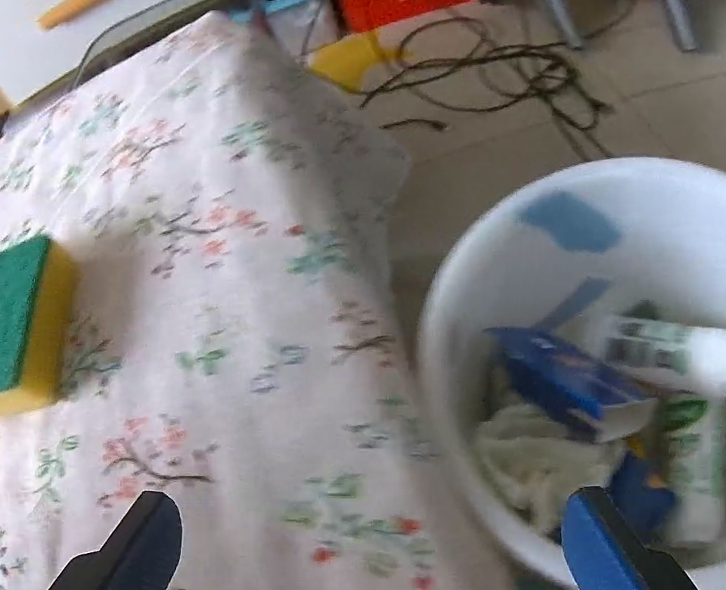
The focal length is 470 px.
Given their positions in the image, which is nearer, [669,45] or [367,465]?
[367,465]

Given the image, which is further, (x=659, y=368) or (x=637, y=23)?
(x=637, y=23)

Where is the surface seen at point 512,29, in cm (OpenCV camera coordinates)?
(25.2, -45.8, 79.3)

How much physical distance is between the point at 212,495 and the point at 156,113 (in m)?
0.270

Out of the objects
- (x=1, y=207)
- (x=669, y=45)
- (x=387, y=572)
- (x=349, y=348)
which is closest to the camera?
(x=387, y=572)

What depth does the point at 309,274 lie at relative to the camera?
0.771 ft

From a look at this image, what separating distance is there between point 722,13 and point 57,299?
1120mm

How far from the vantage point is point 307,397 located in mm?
203

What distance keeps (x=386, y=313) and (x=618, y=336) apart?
16.1 cm

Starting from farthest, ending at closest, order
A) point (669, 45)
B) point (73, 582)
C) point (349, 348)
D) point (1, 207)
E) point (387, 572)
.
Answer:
point (669, 45)
point (1, 207)
point (349, 348)
point (387, 572)
point (73, 582)

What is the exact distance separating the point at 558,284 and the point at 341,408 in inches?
6.29

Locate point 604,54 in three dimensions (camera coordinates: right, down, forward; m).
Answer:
(0.382, -0.391, 0.715)

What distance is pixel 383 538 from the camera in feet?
0.548

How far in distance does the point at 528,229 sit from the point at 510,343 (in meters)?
0.057

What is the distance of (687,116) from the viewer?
61.7 cm

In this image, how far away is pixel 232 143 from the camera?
296mm

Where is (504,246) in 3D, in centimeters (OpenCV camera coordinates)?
(6.8, -2.4, 24.7)

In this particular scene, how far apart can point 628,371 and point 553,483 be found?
0.343 ft

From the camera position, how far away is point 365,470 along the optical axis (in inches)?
7.17

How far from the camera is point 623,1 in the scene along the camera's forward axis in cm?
78.5

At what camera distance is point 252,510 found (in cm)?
18.4

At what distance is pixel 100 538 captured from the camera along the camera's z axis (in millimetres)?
191
